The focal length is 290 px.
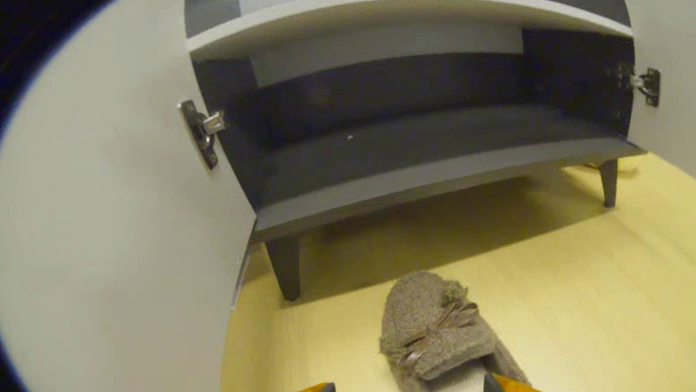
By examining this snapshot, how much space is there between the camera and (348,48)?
1.182ft

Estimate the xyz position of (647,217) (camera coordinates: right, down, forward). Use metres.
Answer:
(0.409, 0.007, 0.235)

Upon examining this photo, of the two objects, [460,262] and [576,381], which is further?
[460,262]

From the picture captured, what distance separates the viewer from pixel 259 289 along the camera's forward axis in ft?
0.972

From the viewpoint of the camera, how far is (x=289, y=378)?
188 millimetres

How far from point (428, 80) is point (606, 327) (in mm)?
427

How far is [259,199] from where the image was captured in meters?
0.270

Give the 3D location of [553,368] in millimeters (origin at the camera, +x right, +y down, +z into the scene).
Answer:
(144, 136, 129)

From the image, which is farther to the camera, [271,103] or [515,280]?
[271,103]

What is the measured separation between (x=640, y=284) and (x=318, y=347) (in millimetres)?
328

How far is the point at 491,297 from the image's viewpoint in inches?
8.29

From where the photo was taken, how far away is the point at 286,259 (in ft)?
0.847

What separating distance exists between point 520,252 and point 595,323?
0.116m

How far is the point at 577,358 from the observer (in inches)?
5.01

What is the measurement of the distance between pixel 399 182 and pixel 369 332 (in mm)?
145

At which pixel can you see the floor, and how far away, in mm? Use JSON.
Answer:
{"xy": [635, 293], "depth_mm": 152}

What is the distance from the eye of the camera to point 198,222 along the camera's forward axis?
163mm

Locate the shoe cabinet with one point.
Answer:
[419, 176]

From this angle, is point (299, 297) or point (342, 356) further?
point (299, 297)
